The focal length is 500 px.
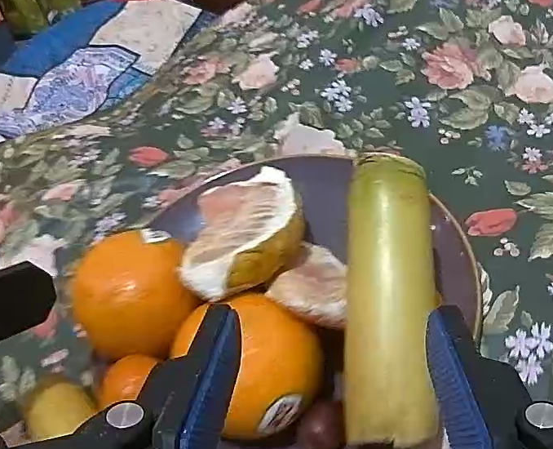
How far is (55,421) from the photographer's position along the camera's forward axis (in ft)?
0.661

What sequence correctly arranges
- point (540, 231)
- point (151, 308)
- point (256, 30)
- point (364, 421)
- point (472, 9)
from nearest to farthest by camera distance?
point (364, 421) → point (151, 308) → point (540, 231) → point (472, 9) → point (256, 30)

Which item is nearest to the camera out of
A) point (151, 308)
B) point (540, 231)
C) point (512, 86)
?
point (151, 308)

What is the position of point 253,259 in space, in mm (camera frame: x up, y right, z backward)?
(-14, -9, -203)

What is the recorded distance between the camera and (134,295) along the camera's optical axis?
212 millimetres

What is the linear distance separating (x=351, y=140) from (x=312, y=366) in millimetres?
187

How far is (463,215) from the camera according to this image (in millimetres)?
270

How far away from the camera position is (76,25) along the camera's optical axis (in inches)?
38.24

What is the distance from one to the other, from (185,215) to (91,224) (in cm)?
7.7

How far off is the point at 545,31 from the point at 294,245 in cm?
31.5

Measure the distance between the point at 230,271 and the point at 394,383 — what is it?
0.254ft

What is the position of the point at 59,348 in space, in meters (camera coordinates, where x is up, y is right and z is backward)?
(-0.070, -0.123, -0.261)

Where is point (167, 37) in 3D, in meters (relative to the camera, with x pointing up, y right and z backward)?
(0.354, -0.215, -0.908)

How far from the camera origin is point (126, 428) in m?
0.075

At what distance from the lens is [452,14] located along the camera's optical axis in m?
0.400

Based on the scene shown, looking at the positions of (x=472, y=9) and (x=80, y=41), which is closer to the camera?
(x=472, y=9)

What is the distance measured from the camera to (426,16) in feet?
1.338

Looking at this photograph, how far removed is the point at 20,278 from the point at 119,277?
0.088 metres

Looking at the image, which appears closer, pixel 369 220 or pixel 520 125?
pixel 369 220

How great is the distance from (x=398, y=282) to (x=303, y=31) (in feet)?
1.216

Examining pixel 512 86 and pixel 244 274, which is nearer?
pixel 244 274

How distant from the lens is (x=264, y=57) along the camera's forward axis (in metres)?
0.467

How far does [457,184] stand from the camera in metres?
0.288
